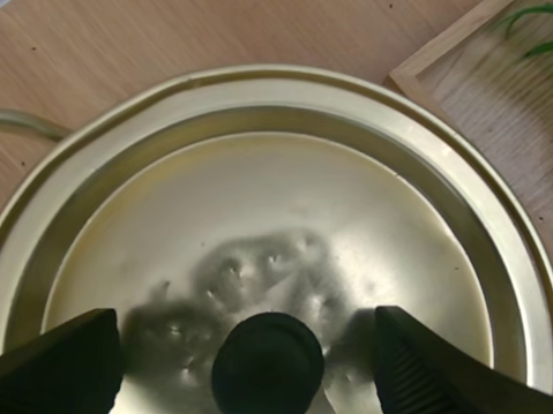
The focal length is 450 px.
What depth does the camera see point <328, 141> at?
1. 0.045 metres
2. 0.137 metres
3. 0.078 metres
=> 2
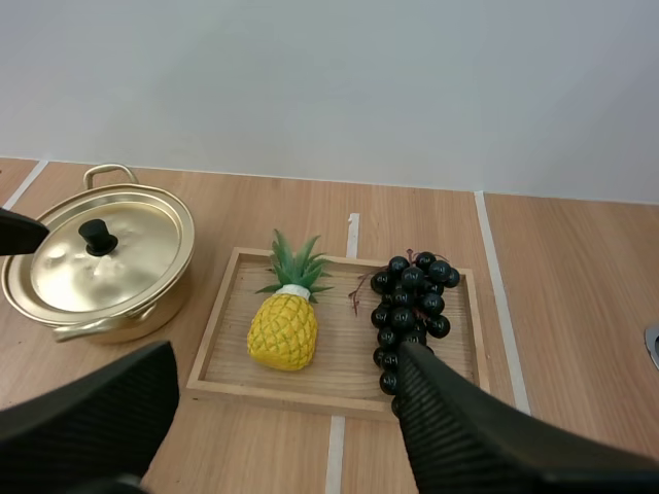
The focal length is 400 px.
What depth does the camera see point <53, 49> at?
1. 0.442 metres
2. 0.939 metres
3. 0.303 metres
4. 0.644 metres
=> 1
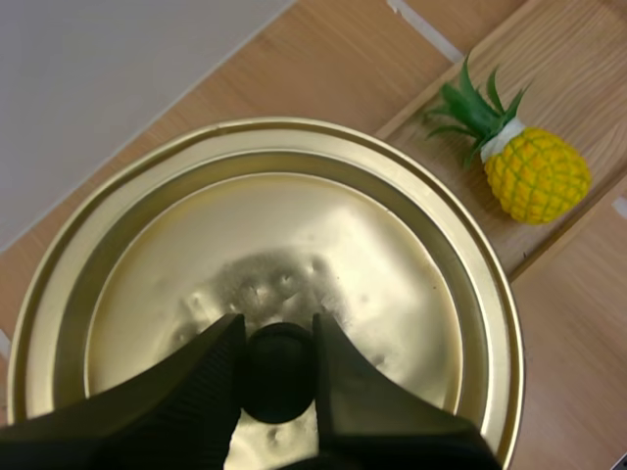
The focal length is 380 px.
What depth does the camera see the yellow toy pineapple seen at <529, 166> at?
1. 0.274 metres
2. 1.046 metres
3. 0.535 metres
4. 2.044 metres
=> 1
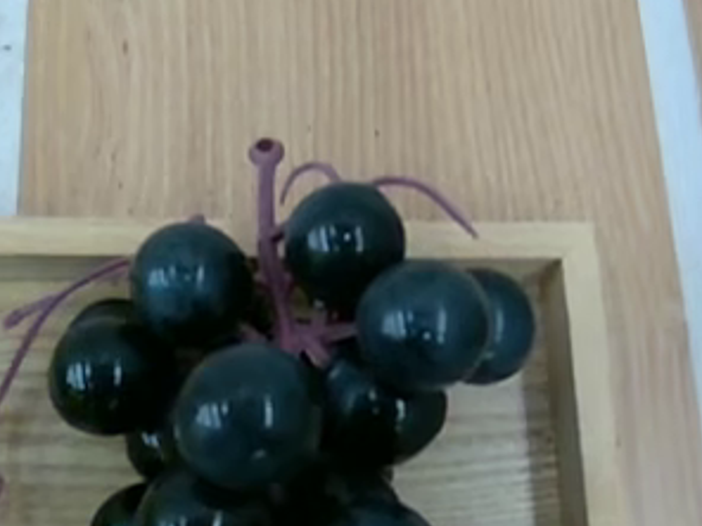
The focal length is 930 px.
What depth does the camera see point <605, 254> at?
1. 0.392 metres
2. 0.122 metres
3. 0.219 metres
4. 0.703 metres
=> 3
